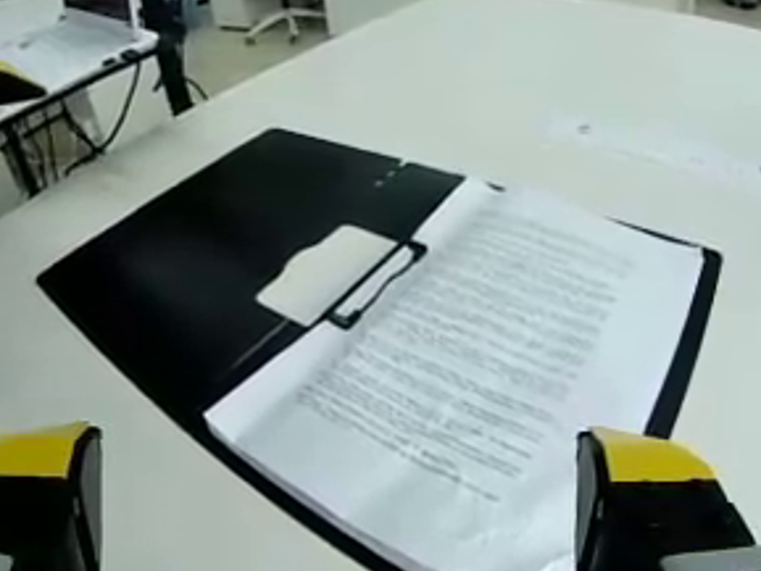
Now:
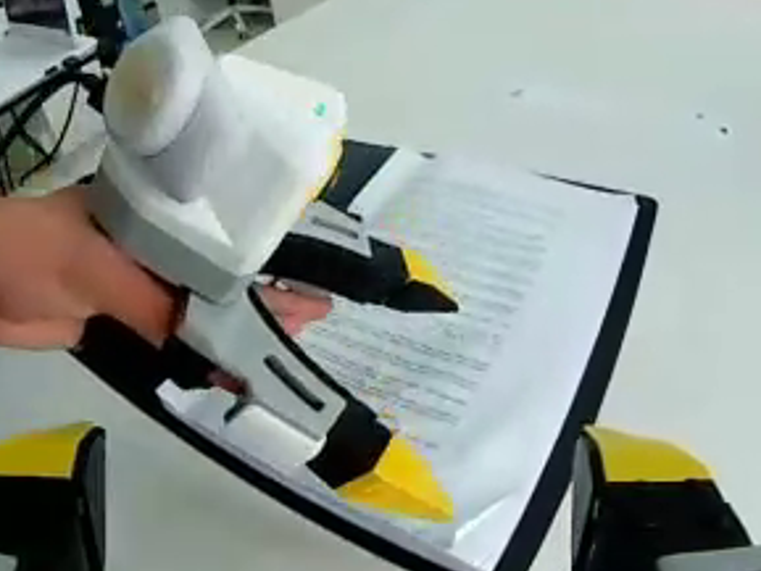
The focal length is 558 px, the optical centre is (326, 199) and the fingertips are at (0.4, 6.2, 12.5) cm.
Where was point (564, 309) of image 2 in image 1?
[629, 362]
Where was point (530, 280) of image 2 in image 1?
[598, 330]
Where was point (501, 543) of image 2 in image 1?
out of view
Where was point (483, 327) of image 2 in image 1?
[550, 376]
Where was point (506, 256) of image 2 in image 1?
[576, 303]
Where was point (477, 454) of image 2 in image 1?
[539, 510]
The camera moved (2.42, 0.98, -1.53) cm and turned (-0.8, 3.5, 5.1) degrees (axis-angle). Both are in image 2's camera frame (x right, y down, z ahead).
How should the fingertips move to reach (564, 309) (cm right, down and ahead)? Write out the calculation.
Same point in image 1: (629, 362)
Lens distortion: too large to triangulate
Estimated depth ≈ 31.2 cm
Right of the camera ≈ 14.4 cm
Down from the camera ≈ 6.6 cm
From the fingertips = (right, down, depth) − fingertips = (14.4, 6.6, 31.2) − (0.4, 6.2, 12.5) = (14.0, 0.4, 18.7) cm
Between the fingers? no
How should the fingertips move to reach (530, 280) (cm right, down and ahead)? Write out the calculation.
Same point in image 1: (598, 330)
Lens distortion: too large to triangulate
Estimated depth ≈ 33.7 cm
Right of the camera ≈ 13.0 cm
Down from the camera ≈ 5.1 cm
From the fingertips = (right, down, depth) − fingertips = (13.0, 5.1, 33.7) − (0.4, 6.2, 12.5) = (12.6, -1.1, 21.2) cm
Between the fingers? no
